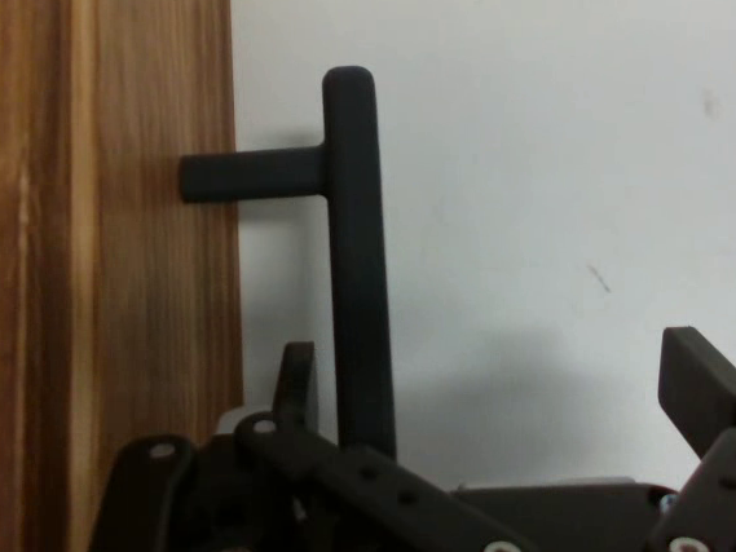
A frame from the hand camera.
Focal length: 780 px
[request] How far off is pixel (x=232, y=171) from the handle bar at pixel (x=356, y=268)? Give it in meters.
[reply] ~0.043 m
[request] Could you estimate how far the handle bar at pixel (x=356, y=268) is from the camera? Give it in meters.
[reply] ~0.200 m
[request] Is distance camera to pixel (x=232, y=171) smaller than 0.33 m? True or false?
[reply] true
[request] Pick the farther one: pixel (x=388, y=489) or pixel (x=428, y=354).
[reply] pixel (x=428, y=354)
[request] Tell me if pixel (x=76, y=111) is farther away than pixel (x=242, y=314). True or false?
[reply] false
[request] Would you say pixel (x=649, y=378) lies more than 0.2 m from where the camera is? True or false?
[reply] true
